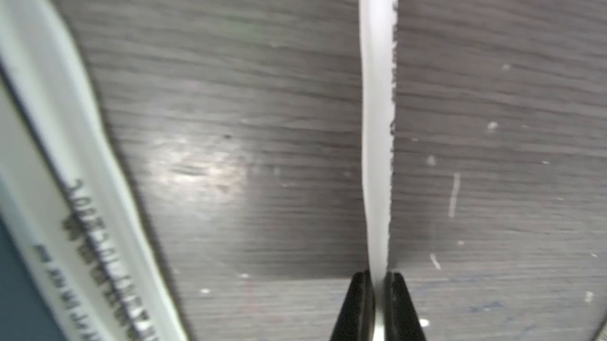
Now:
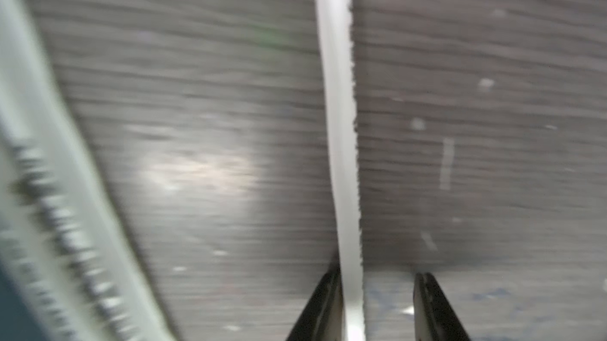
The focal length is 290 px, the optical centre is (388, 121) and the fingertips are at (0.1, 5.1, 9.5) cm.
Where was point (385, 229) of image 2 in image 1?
[398, 252]
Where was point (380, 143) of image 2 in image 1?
[397, 177]
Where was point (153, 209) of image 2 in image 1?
[185, 237]
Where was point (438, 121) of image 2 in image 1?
[448, 158]
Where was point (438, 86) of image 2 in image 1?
[451, 128]
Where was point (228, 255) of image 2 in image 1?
[252, 278]
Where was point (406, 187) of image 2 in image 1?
[417, 215]
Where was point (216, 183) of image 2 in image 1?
[245, 213]
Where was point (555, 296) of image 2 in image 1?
[543, 307]
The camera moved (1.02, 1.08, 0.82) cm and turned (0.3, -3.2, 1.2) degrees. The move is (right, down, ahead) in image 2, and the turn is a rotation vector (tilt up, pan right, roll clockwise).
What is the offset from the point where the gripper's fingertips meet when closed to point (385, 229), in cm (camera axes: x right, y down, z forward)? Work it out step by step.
Same point in image 1: (398, 252)
Lens distortion: small
Corrected for the turn = (398, 252) rotated by (-0.3, 3.2, -1.2) degrees = (417, 254)
Parallax in x = 417 - 385 = 32 px
Pixels from centre = 417 - 388 = 29 px
Depth = (focal length * move right - pixels from centre * move ahead) / parallax = (290 * 1.02 - 29 * 0.82) / 32 = (295.8 - 23.78) / 32 = 272.02 / 32 = 8.5 cm
Right of the camera ~ -0.1 cm
Down from the camera ~ 3.0 cm
From the fingertips = (right, down, depth) - fingertips = (-0.1, 3.0, 8.5) - (0.1, 5.1, 9.5) = (-0.2, -2.1, -1.0) cm
Is that point where the fingertips would close? no
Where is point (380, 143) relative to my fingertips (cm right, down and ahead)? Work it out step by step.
Same point in image 1: (397, 177)
Lens distortion: small
Corrected for the turn = (397, 177) rotated by (-0.3, 3.2, -1.2) degrees = (414, 178)
Parallax in y = 178 - 143 = 35 px
Pixels from centre = 178 - 121 = 57 px
Depth = (focal length * move down - pixels from centre * move ahead) / parallax = (290 * 1.08 - 57 * 0.82) / 35 = (313.2 - 46.74) / 35 = 266.46 / 35 = 7.6 cm
Right of the camera = (x - centre x) * depth / focal length = (380 - 388) * 7.6 / 290 = -0.2 cm
Down from the camera = (y - centre y) * depth / focal length = (143 - 121) * 7.6 / 290 = 0.6 cm
From the fingertips = (right, down, depth) - fingertips = (-0.2, 0.6, 7.6) - (0.1, 5.1, 9.5) = (-0.3, -4.5, -1.9) cm
Is that point where the fingertips would close? no
